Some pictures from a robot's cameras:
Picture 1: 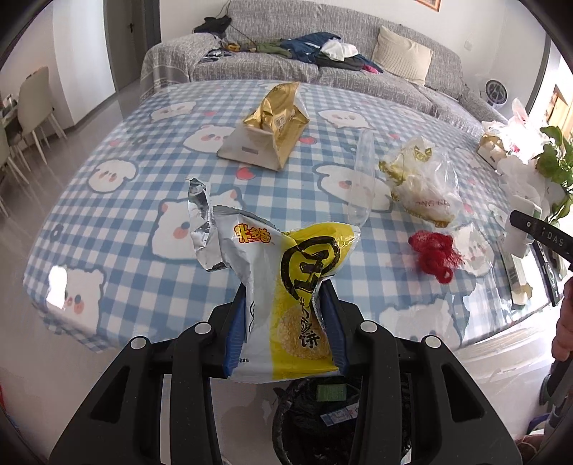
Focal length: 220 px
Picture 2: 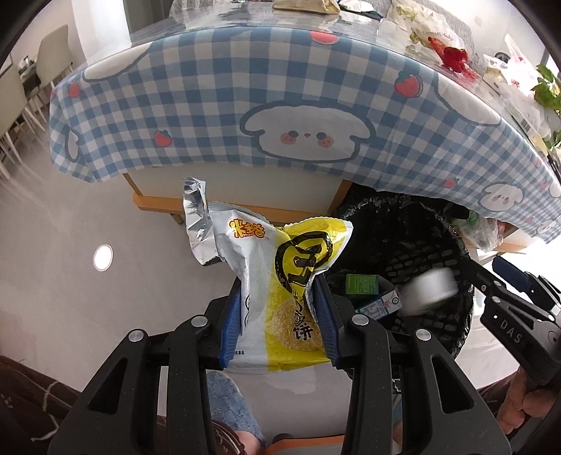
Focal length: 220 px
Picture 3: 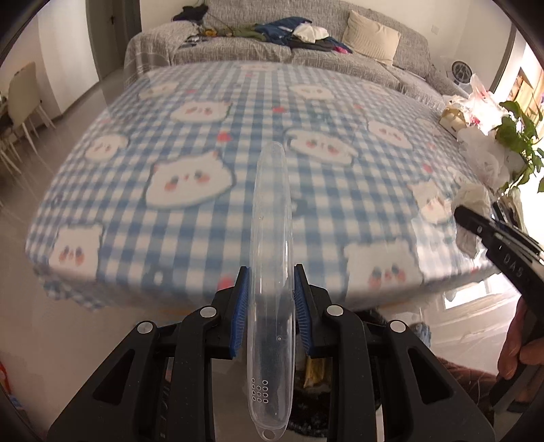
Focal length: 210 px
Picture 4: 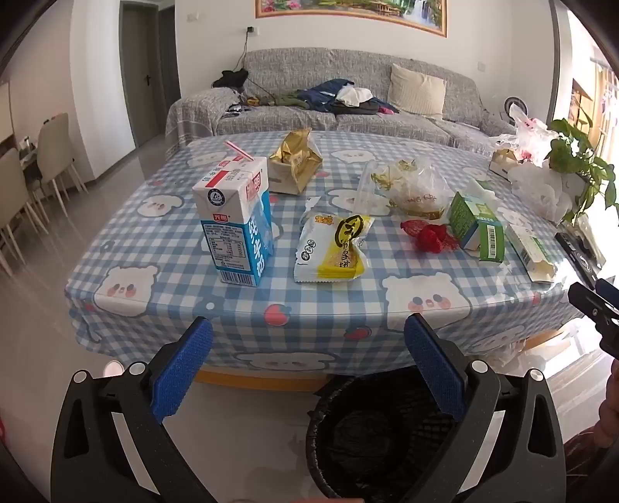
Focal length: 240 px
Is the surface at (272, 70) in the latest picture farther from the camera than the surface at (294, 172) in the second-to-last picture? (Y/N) Y
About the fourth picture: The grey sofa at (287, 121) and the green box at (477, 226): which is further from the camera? grey sofa
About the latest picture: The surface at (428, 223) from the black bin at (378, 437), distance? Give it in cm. 50.2
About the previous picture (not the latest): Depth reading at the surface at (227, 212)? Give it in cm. 20.0
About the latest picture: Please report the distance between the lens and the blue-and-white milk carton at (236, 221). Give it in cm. 17.5
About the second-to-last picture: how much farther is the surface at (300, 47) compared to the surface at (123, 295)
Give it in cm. 66.5
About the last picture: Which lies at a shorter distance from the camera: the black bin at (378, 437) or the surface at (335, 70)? black bin at (378, 437)
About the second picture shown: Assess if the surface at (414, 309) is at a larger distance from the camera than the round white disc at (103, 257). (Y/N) N
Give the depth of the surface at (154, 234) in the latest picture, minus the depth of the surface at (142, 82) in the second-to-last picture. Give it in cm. -9.0
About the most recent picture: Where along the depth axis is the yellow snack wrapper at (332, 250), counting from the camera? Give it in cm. 25.7
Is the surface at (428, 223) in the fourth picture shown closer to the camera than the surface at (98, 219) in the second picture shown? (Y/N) Y
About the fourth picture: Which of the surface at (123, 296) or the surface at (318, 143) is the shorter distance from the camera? surface at (123, 296)
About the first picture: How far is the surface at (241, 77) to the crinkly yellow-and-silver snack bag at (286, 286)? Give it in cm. 107.8
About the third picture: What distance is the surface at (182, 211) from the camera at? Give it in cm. 19.6
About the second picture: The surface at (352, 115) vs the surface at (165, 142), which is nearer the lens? surface at (352, 115)
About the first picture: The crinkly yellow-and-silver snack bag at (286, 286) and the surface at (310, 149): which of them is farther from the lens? surface at (310, 149)
